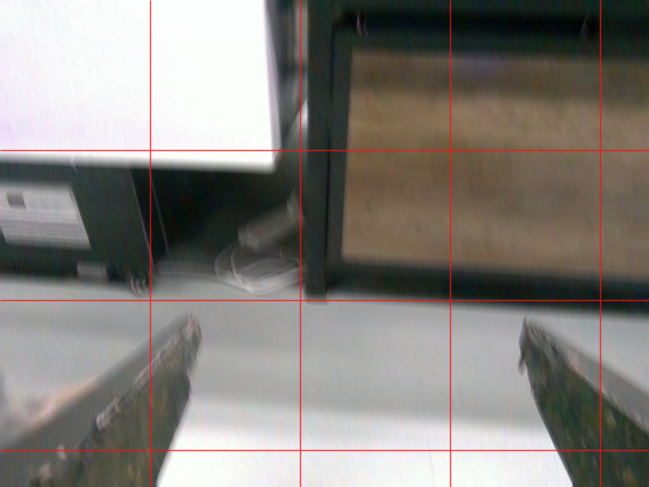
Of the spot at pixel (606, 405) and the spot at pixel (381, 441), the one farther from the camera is the spot at pixel (381, 441).
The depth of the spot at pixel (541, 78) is 64.6 centimeters.
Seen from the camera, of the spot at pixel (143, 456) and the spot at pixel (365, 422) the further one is the spot at pixel (365, 422).
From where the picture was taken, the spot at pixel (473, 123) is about 69.3 centimeters away.
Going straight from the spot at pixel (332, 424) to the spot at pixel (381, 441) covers 8.8 centimeters.
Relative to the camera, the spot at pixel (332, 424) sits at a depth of 69.4 centimeters.
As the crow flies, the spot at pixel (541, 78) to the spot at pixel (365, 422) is 64.1 centimeters.
